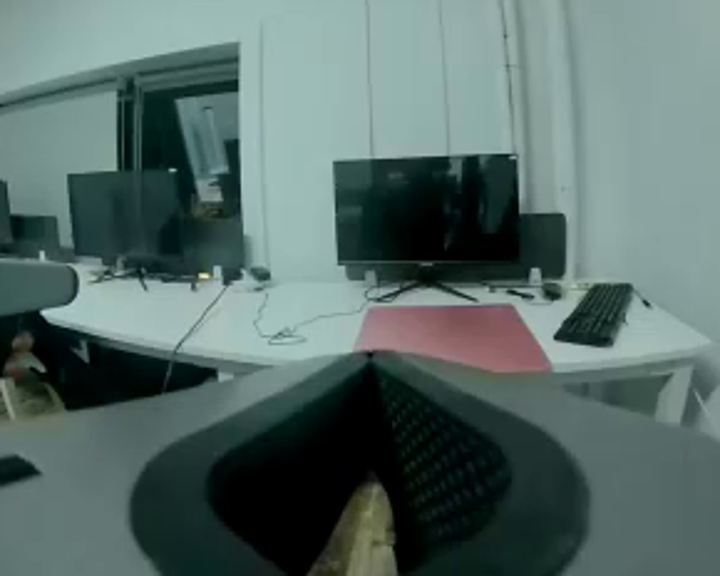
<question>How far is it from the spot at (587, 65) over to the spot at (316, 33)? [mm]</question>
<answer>roughly 1122mm</answer>
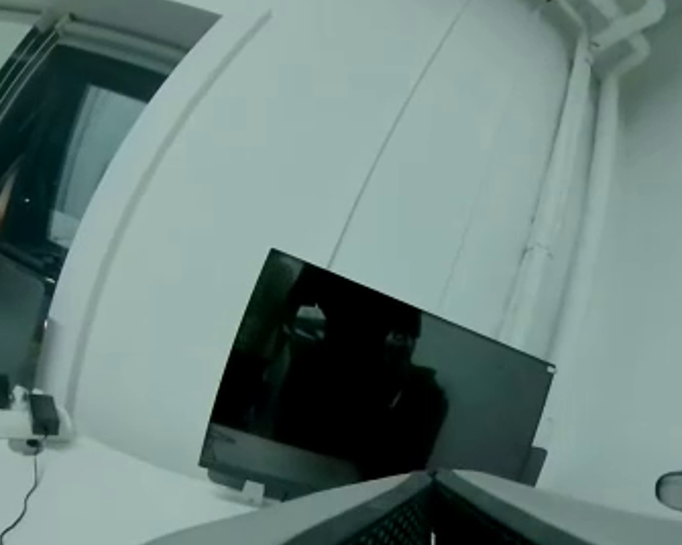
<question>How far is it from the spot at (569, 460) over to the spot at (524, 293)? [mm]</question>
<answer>roughly 635mm</answer>
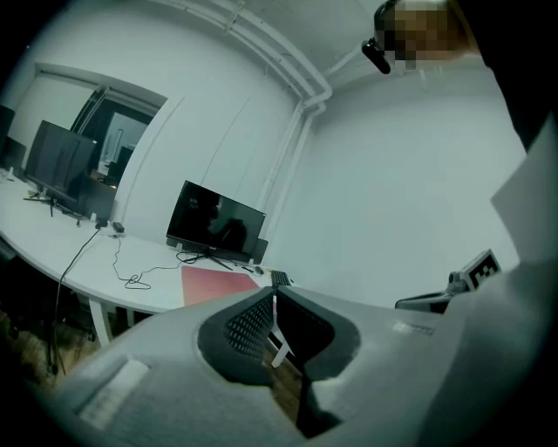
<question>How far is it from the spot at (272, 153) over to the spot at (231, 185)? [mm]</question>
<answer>roughly 570mm</answer>
